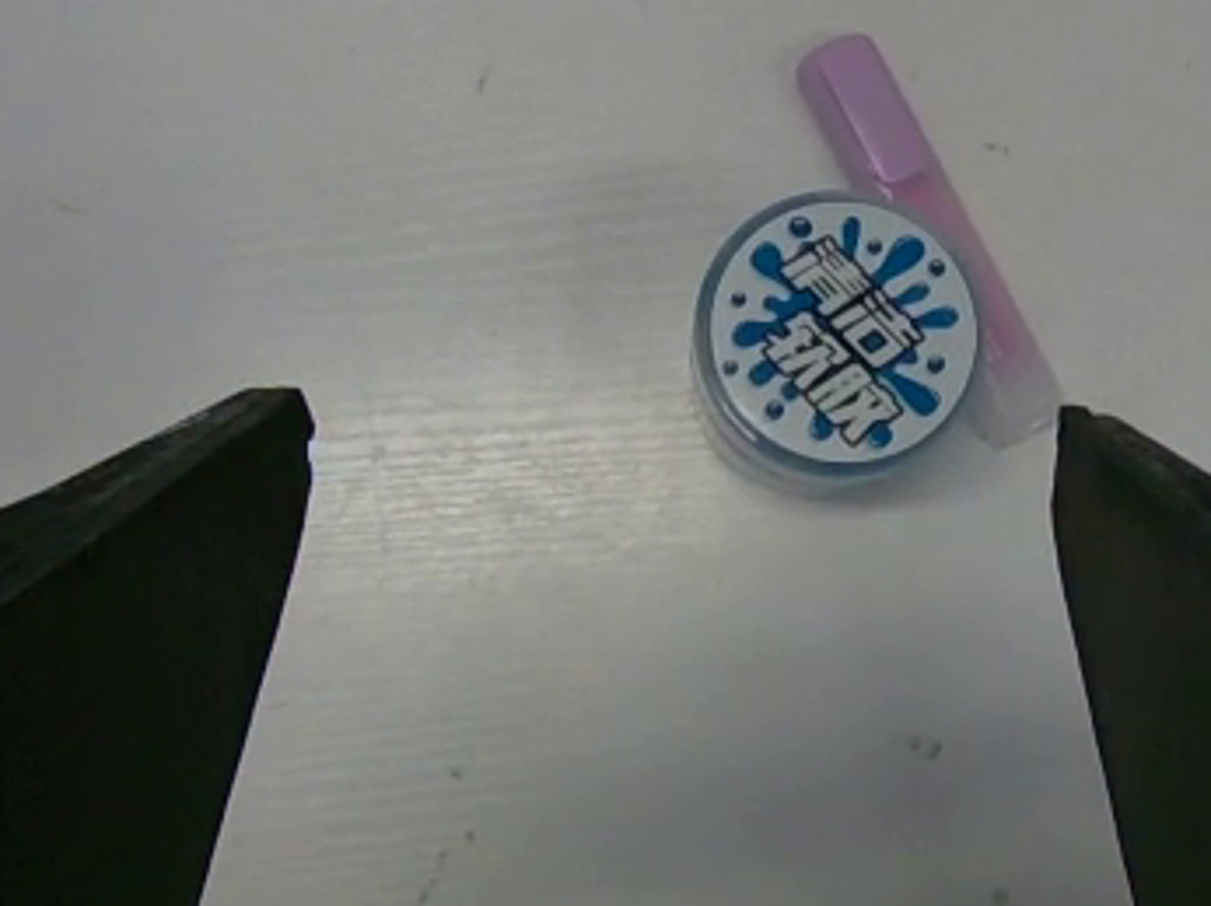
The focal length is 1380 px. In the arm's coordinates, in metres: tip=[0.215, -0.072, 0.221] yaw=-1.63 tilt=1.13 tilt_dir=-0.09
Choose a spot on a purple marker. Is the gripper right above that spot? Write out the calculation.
Purple marker: pixel (880, 145)
Spot straight below the gripper: (667, 541)
Offset right in the image ≈ 0.055 m
Offset up in the image ≈ 0.102 m
Image right, in the arm's axes = (cos(yaw), sin(yaw)) = (cos(-1.63), sin(-1.63)) = (-0.059, -0.998)
Image up, in the arm's axes = (-sin(yaw), cos(yaw)) = (0.998, -0.059)
Move = offset right × image right + offset up × image up = 0.055 × (-0.059, -0.998) + 0.102 × (0.998, -0.059) = (0.099, -0.061) m
New position = tip + move = (0.215, -0.072) + (0.099, -0.061) = (0.314, -0.133) m
Length of the move = √(0.099² + (-0.061)²) = 0.116 m
Lined up (within 0.02 m)? 0.116 ≥ 0.02, so no
